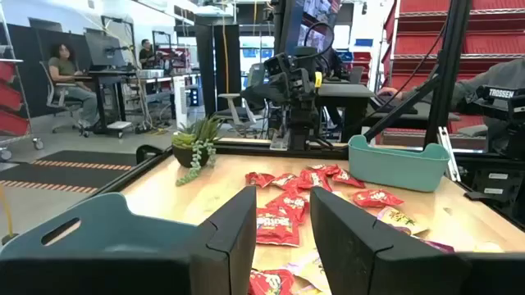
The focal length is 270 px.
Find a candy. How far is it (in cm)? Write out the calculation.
Position in the image: (372, 197)
Edge pixels: (353, 198), (398, 198)
Apparent size = 398 − 353 = 45 px
Actual size ≈ 8.4 cm
Depth = focal length × actual size ÷ apparent size = 270 × 8.4 ÷ 45 = 50.4 cm
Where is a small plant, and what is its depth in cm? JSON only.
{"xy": [195, 136], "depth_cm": 66.1}
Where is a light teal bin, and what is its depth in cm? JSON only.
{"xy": [405, 169], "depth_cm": 54.8}
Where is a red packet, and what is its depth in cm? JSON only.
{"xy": [277, 229], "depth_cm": 39.2}
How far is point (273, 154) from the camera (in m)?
0.767
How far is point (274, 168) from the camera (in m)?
0.679
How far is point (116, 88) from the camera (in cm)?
423.5
